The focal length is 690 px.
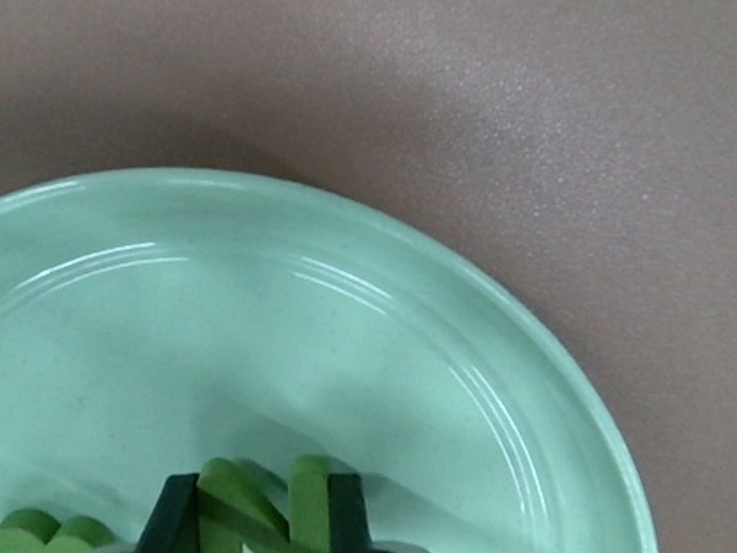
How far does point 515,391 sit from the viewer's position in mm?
153

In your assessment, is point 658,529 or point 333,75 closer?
point 333,75

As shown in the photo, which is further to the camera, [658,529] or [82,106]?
[658,529]

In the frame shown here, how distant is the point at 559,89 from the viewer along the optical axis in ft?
0.491

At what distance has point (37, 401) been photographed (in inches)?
6.21

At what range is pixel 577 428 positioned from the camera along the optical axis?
0.147 metres

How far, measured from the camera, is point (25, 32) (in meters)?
0.142

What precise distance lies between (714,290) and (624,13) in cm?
6.5

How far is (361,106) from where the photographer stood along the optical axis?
14.9 cm

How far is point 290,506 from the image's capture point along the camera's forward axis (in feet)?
0.490

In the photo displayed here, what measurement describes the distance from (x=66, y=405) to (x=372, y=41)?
0.110 m

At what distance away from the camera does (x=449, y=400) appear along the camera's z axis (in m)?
0.159

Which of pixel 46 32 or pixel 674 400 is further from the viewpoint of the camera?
pixel 674 400

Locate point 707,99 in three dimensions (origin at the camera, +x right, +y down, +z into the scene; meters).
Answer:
(0.072, -0.038, 0.151)

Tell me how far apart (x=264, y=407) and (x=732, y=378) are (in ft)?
0.356

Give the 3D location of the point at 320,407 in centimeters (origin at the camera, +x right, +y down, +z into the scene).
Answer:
(-1.1, 3.0, 16.0)

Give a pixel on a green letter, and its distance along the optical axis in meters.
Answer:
(262,529), 0.148 meters

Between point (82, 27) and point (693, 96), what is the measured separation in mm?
133
